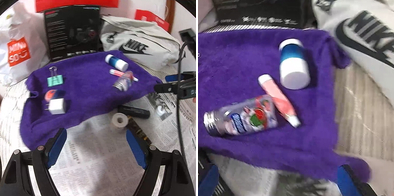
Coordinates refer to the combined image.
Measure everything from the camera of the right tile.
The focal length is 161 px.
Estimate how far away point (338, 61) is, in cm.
23.3
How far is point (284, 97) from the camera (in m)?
0.197
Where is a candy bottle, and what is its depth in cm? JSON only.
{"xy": [243, 119], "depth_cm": 16.9}
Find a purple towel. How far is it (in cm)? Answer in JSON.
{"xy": [243, 64], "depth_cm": 25.1}
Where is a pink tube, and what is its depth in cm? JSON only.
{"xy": [278, 98], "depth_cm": 19.7}
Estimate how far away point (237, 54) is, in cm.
26.7
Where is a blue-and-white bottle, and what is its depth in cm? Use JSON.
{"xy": [293, 64], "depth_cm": 19.3}
